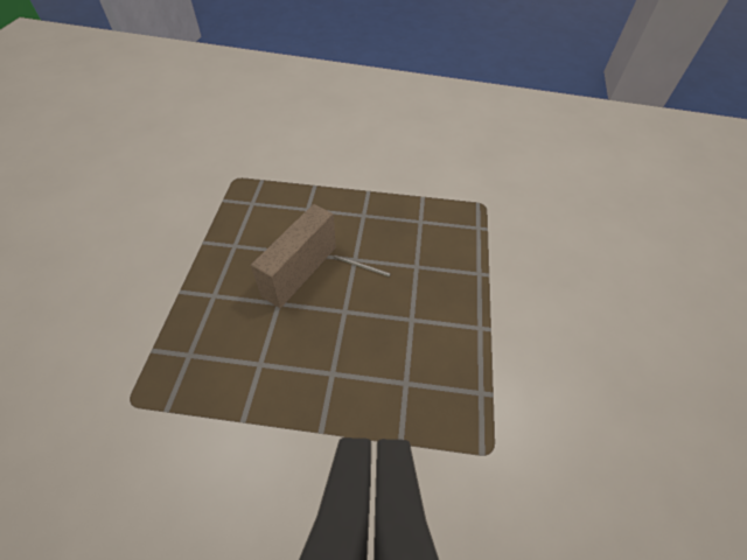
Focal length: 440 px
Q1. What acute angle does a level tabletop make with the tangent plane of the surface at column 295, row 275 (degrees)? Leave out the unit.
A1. 90

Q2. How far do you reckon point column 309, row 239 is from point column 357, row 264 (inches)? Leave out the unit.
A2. 2

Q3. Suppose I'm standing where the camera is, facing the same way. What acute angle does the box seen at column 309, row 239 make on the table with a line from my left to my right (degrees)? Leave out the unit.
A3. 58

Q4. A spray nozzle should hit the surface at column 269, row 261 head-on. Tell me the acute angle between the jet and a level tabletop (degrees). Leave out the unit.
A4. 90

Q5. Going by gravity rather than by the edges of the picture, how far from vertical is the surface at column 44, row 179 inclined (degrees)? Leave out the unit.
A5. 90

